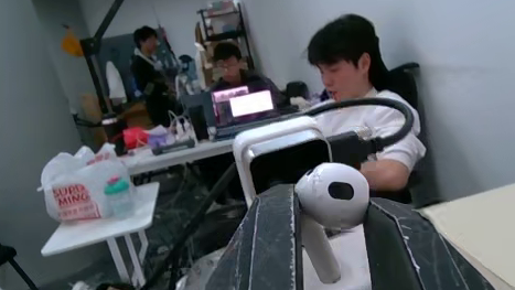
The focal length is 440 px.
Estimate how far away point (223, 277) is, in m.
0.067
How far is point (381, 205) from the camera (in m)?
0.092
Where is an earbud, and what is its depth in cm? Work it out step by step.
Pixel: (333, 191)
Edge pixels: (332, 163), (332, 228)
Size in the image = 228 − 163 = 65 px
Actual size ≈ 1.5 cm
Depth = focal length × actual size / size in the image = 440 × 1.5 / 65 = 10.2 cm
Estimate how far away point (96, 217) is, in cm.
157.4
